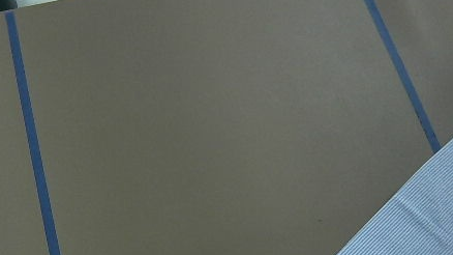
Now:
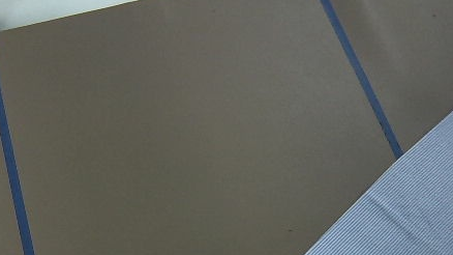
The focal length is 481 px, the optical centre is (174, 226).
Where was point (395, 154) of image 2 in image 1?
[431, 146]
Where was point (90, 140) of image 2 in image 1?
[115, 122]
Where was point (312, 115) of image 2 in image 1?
[346, 102]
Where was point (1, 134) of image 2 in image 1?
[24, 113]
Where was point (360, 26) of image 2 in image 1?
[397, 10]
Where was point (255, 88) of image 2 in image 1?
[287, 72]
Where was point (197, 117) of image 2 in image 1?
[225, 101]
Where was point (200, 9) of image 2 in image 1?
out of view
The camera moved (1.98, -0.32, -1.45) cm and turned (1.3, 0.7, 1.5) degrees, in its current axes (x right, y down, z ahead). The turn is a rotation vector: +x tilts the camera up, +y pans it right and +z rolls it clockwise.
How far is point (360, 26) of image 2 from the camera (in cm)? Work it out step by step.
In image 1: (397, 10)
Lens distortion: small
With the camera's turn undone = (397, 10) rotated by (-1.3, -0.7, -1.5) degrees = (382, 19)
Disparity in x = 382 - 360 = 22 px
Pixels from centre = 382 - 174 = 208 px
Depth = (focal length * move right - pixels from centre * move ahead) / disparity = (481 * 1.98 - 208 * (-1.45)) / 22 = (952.38 - (-301.6)) / 22 = 1253.98 / 22 = 57.0 cm
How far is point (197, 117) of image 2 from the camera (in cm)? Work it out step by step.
In image 1: (225, 101)
Lens distortion: small
With the camera's turn undone = (225, 101) rotated by (-1.3, -0.7, -1.5) degrees = (216, 112)
Disparity in x = 216 - 197 = 19 px
Pixels from centre = 216 - 174 = 42 px
Depth = (focal length * move right - pixels from centre * move ahead) / disparity = (481 * 1.98 - 42 * (-1.45)) / 19 = (952.38 - (-60.9)) / 19 = 1013.28 / 19 = 53.3 cm
